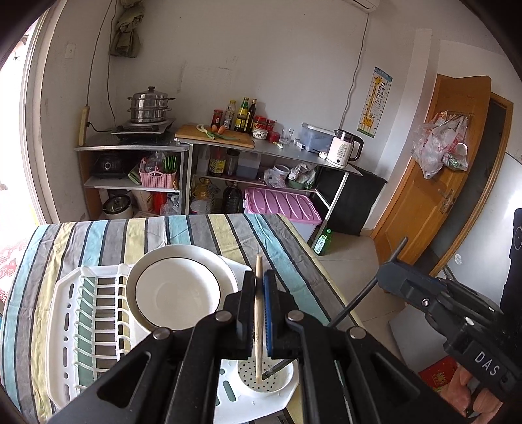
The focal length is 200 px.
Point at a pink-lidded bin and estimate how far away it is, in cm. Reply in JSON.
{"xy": [282, 207], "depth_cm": 140.1}
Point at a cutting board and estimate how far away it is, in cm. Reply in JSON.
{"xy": [242, 142], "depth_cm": 102.7}
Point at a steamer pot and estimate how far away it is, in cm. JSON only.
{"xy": [148, 106], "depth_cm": 87.4}
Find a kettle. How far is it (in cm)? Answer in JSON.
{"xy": [344, 148], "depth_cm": 111.4}
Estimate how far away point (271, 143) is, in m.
1.263
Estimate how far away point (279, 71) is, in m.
1.133
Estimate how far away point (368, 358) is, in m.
0.050
